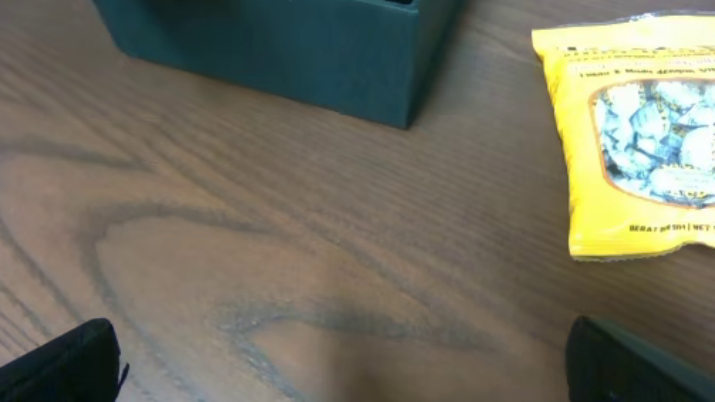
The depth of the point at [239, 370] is 192mm.
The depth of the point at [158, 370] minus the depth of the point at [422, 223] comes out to -37mm.
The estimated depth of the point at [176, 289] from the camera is 211mm.
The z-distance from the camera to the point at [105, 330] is 91mm.
